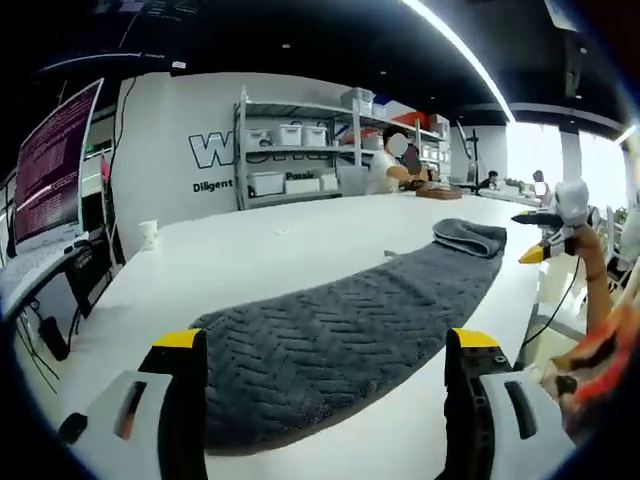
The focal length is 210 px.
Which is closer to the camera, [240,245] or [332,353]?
[332,353]

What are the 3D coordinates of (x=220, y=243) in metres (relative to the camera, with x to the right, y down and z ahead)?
(-0.282, 0.010, 0.529)

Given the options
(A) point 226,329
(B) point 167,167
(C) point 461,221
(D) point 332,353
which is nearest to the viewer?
(D) point 332,353

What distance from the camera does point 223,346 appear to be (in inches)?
6.44

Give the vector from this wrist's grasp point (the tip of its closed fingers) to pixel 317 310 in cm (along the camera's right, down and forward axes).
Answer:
(-0.5, 2.7, 10.1)

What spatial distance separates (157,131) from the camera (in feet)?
5.62

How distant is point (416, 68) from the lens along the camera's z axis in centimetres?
238.8

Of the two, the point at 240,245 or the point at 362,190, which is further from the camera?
the point at 362,190

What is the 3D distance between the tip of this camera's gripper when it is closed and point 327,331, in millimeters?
75

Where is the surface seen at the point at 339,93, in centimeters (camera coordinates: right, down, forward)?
(26.4, -254.8, 305.8)

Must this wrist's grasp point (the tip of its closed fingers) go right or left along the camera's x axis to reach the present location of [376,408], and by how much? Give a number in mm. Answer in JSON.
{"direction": "right", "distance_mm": 41}

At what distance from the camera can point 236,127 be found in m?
2.34

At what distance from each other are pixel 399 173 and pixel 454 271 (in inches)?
59.92

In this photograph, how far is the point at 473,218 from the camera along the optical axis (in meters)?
0.70

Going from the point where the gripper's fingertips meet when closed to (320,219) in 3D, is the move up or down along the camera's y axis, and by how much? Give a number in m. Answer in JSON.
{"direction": "up", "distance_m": 0.122}

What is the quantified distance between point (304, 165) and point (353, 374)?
3125 mm

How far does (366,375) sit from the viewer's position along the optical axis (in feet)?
0.45

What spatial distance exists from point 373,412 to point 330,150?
2.68m

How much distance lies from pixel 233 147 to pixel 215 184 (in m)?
0.54

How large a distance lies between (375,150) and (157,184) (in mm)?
3093

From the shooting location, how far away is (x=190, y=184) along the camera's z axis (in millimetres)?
2191

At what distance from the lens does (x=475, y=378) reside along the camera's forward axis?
56 millimetres

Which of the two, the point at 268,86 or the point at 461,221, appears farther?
the point at 268,86

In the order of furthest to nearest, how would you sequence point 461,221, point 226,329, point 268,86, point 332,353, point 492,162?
point 492,162, point 268,86, point 461,221, point 226,329, point 332,353

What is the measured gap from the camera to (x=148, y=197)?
1.84 m

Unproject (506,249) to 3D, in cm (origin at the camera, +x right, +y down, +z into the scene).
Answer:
(44.4, 2.4, 37.4)

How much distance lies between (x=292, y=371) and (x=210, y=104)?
304.2 centimetres
